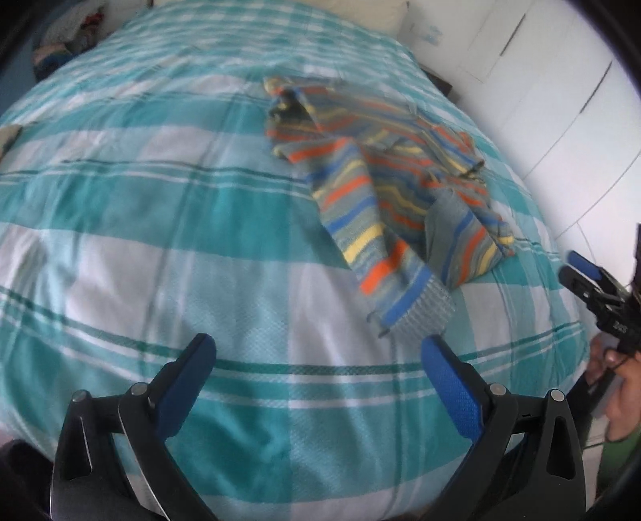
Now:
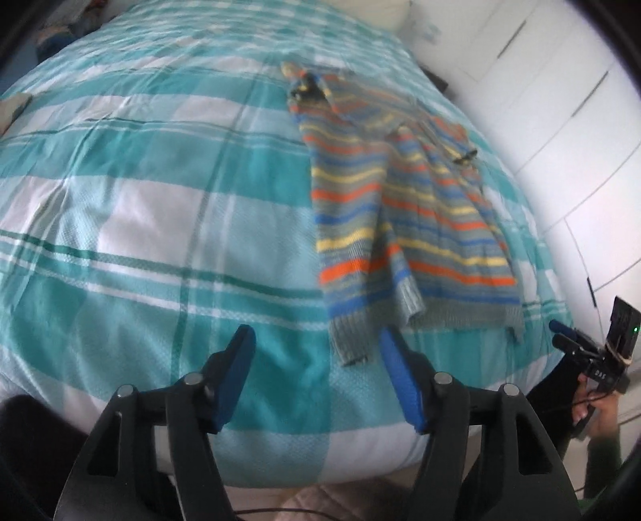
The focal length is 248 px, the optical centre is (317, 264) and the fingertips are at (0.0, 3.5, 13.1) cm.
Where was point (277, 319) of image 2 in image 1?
[234, 397]
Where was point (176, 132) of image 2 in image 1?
[139, 175]
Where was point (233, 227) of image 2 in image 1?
[190, 292]
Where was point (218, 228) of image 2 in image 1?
[175, 294]
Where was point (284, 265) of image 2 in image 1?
[242, 335]
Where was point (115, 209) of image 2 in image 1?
[80, 271]
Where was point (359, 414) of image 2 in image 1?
[323, 487]
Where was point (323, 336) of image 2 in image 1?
[284, 414]
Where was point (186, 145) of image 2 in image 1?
[148, 190]
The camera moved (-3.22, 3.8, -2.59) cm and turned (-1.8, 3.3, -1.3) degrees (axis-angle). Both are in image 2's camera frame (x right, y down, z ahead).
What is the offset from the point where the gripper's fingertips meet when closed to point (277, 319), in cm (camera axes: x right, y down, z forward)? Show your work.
In image 1: (234, 397)
Lens distortion: too large to triangulate
Estimated depth ~ 14.9 cm
Right of the camera = (x - centre x) * depth / focal length = (277 - 317) * 14.9 / 248 = -2.4 cm
Down from the camera = (y - centre y) * depth / focal length = (319 - 264) * 14.9 / 248 = 3.3 cm
Offset = (right, down, depth) - fingertips = (-2.4, 3.3, 14.9) - (0.0, 3.5, 13.1) = (-2.4, -0.2, 1.8) cm
Between the fingers? no
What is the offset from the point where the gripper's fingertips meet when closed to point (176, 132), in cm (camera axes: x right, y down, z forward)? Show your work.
In image 1: (139, 175)
Lens distortion: too large to triangulate
Estimated depth ~ 18.8 cm
Right of the camera ~ -13.8 cm
Down from the camera ~ -13.0 cm
Offset = (right, down, depth) - fingertips = (-13.8, -13.0, 18.8) - (0.0, 3.5, 13.1) = (-13.8, -16.5, 5.7) cm
Between the fingers? no
